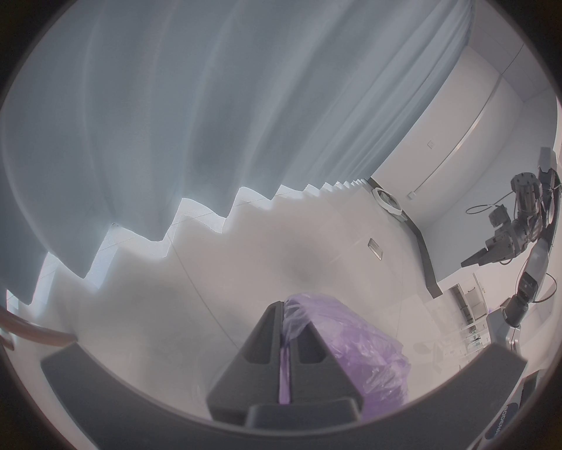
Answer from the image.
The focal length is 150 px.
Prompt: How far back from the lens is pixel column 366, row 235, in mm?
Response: 836 millimetres

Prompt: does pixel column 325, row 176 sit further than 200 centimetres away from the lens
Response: No

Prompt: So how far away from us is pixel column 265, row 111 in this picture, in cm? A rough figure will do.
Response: 22 centimetres

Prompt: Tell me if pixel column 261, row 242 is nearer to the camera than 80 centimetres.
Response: Yes

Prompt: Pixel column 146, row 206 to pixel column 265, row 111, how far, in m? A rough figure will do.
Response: 0.27 metres

